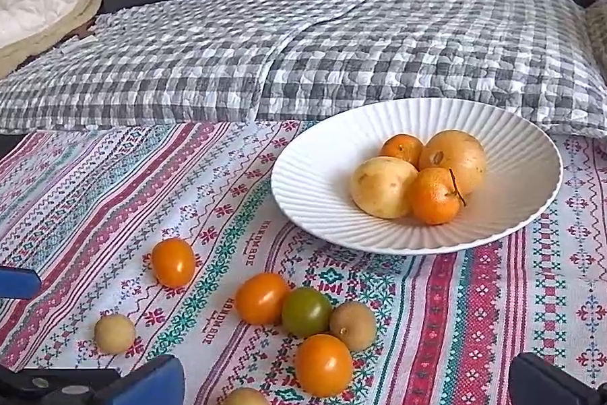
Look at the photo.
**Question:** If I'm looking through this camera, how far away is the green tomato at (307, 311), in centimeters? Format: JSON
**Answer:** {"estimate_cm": 28.8}

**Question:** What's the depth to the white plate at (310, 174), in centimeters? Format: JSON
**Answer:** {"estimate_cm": 38.7}

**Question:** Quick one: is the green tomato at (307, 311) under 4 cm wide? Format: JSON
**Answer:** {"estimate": true}

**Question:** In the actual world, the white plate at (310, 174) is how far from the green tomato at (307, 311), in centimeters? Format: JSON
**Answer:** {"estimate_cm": 13.5}

